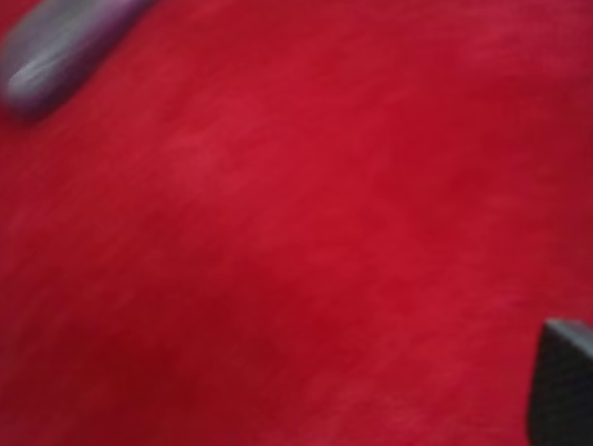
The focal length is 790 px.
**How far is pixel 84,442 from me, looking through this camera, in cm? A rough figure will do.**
34

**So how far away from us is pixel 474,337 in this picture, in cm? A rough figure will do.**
37

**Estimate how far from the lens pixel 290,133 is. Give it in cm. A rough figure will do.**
42

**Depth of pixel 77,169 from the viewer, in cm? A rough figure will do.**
41

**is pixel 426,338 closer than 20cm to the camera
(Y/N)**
N

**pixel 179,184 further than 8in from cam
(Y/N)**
Y

